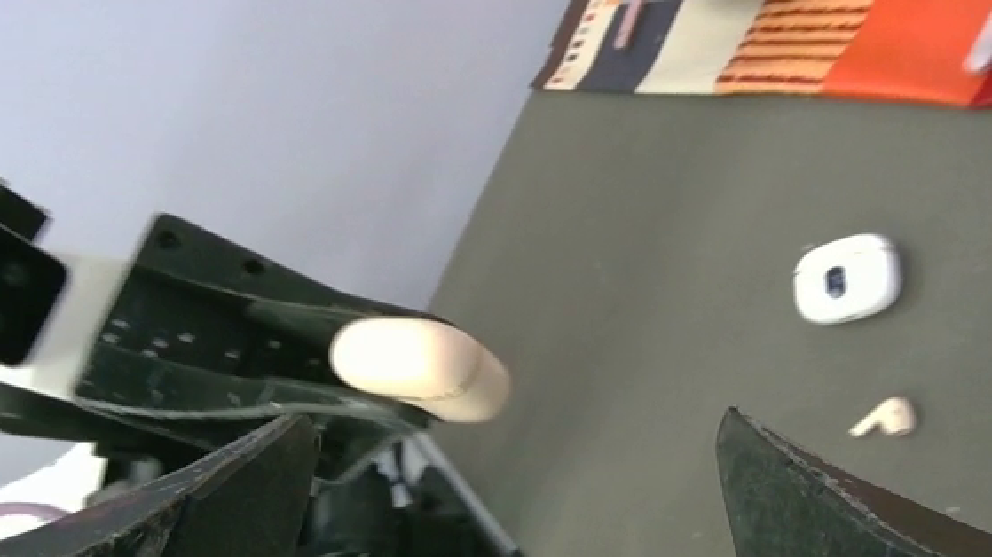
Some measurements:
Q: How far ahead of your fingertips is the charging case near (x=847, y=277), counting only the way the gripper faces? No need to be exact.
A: 0.18 metres.
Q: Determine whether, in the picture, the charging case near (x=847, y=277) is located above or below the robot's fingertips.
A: Above.
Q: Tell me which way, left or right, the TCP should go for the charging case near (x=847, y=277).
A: Right.
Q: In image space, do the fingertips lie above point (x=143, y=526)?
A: Yes.
